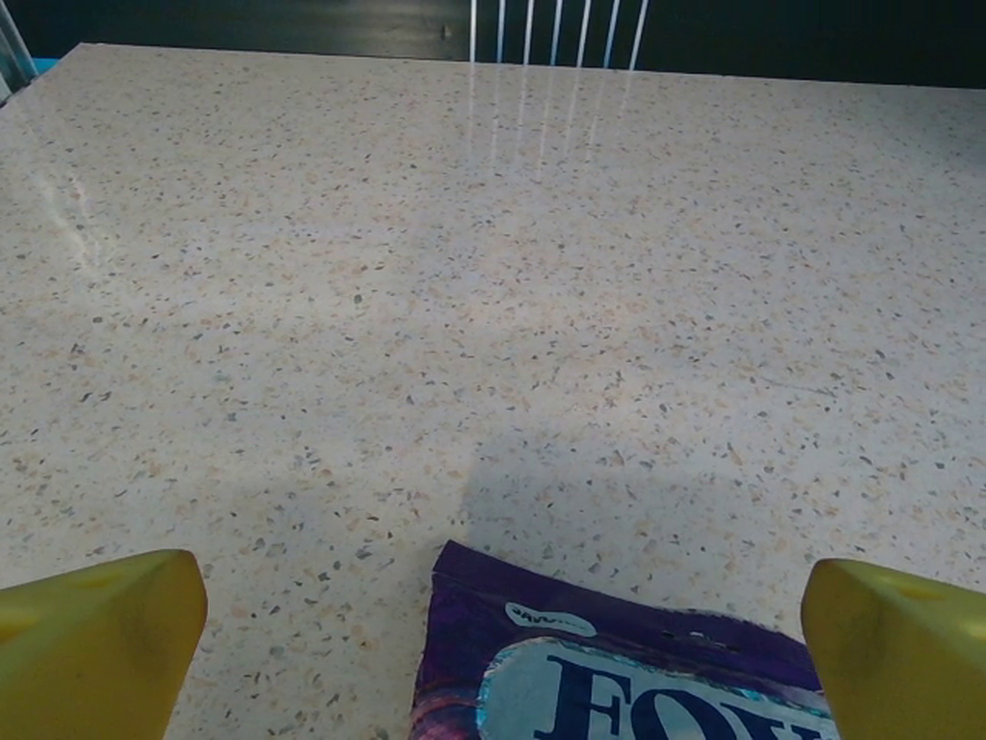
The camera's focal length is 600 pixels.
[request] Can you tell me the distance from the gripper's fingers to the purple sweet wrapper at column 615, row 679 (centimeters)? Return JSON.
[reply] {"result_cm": 5.4}
